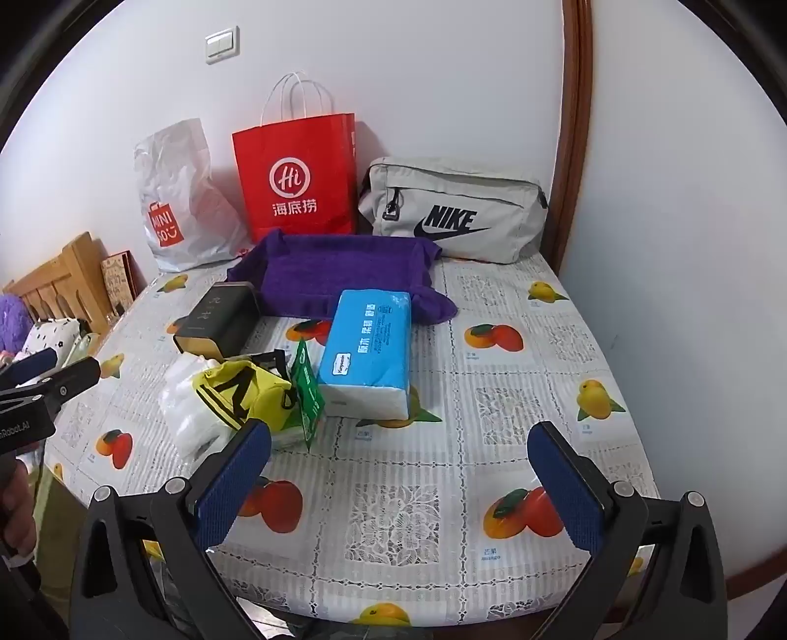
The blue tissue pack near (364, 365) and the purple towel near (301, 274) differ in depth, and the closer of them is the blue tissue pack.
To fit around the blue tissue pack near (364, 365), the fingers should spread 0.087 m.
